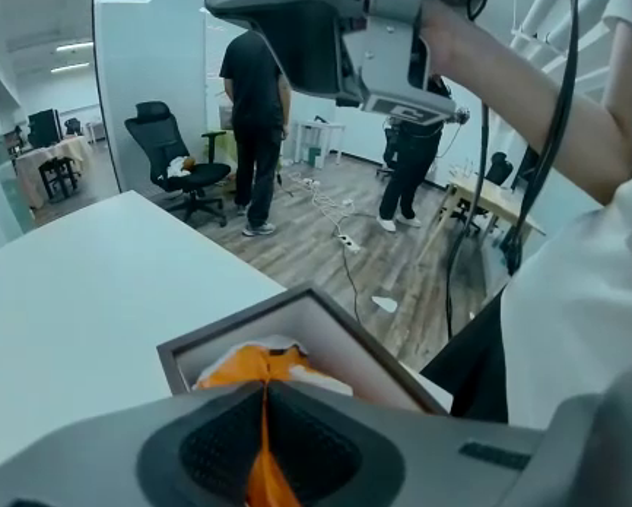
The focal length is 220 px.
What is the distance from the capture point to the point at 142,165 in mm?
1590

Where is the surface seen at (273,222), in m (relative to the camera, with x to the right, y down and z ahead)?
(-0.370, -0.279, 1.934)

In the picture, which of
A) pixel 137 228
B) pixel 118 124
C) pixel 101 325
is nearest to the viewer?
pixel 101 325

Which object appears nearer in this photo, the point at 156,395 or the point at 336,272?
the point at 156,395

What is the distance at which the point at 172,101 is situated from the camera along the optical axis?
157.2 cm

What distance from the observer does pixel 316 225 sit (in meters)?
2.04

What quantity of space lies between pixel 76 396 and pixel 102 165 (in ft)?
14.91

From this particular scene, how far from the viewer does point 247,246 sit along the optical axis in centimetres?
158.4

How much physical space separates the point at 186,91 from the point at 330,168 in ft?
8.37

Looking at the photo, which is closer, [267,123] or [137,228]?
[137,228]

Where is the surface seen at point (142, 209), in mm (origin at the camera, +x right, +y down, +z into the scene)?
(-387, -112, 396)

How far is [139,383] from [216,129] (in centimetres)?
260.6

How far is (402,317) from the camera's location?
1.37 meters

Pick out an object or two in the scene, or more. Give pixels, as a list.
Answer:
- orange tissue (248, 364)

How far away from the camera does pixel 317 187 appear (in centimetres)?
285.9

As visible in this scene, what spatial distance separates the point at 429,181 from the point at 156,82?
15.175ft

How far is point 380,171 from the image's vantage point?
3904mm

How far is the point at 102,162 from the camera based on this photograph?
268.8cm
